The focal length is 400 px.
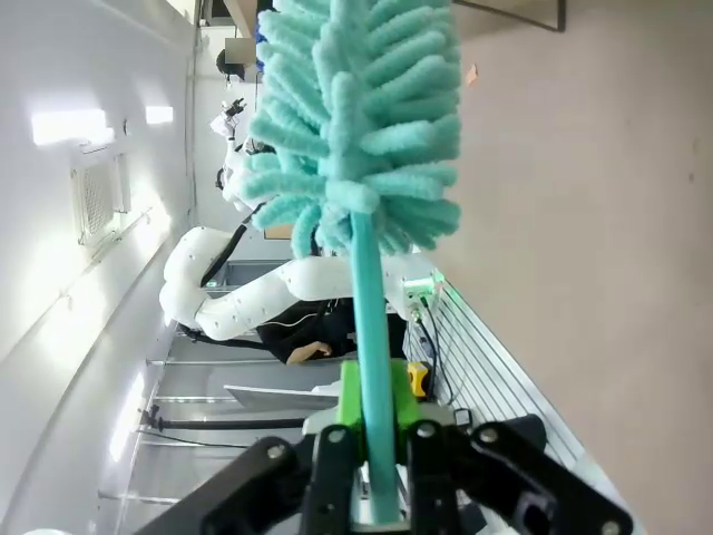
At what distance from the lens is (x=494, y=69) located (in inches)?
18.53

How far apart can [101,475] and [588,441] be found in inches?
124.46

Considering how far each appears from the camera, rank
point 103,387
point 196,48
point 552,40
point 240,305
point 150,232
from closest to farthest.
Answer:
point 552,40, point 240,305, point 103,387, point 150,232, point 196,48

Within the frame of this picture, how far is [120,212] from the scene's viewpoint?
10.133 ft

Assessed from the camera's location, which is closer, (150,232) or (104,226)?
(104,226)

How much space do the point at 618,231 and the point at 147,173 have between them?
4394mm

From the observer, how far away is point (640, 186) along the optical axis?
265 mm

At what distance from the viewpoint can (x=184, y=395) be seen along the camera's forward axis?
3643 millimetres

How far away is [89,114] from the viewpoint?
2.384 m

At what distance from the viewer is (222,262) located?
1.086 m

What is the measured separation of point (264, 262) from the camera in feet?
19.481

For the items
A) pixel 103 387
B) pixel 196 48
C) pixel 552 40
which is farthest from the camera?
pixel 196 48

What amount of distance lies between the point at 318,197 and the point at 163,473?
3411 millimetres

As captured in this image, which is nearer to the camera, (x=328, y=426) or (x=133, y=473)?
(x=328, y=426)

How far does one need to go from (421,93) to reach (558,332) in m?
0.339

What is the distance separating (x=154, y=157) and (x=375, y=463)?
466.6 centimetres

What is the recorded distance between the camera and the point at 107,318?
2786 millimetres

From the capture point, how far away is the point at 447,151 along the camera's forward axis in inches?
5.34

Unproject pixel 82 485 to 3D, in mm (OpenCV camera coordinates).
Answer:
(-1839, 1407, 1974)

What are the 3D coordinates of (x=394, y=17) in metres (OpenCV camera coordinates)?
(0.015, -0.099, 0.131)

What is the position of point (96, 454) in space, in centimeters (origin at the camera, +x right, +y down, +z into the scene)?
(-189.2, 129.5, 227.0)

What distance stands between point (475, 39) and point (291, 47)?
49.8 cm

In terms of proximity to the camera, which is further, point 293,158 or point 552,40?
point 552,40
